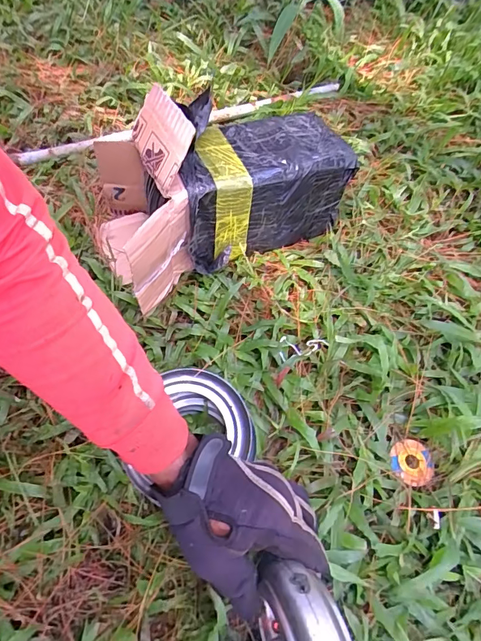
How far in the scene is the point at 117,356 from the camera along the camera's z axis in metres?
0.314

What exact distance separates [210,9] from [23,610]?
118.2 centimetres

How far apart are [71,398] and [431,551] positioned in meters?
0.394

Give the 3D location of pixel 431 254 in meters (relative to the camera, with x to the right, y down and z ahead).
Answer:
(0.291, -0.101, 0.619)

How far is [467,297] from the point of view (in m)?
0.571

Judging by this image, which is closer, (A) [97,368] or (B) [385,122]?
(A) [97,368]

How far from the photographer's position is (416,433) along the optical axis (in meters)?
0.484

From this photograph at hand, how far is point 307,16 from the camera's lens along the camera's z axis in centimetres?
93.8

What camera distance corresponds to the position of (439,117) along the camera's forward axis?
78.3cm

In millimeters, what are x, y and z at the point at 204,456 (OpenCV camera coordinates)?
(-31, 114, 341)

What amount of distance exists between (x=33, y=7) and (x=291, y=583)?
4.245 ft

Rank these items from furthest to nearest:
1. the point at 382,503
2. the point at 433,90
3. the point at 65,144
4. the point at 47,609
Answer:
the point at 433,90 → the point at 65,144 → the point at 382,503 → the point at 47,609

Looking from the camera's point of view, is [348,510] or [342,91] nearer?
[348,510]

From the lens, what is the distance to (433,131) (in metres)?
0.775

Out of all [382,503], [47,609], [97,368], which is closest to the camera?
[97,368]

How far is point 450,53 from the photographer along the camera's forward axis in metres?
0.860

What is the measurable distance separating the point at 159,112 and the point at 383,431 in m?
0.460

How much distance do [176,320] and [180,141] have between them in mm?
219

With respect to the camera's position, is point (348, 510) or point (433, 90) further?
point (433, 90)

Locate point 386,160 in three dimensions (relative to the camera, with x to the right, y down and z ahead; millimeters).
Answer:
(264, -290, 737)

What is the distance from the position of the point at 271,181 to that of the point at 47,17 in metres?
0.841

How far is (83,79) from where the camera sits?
83.5 centimetres

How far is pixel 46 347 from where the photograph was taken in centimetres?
28.3
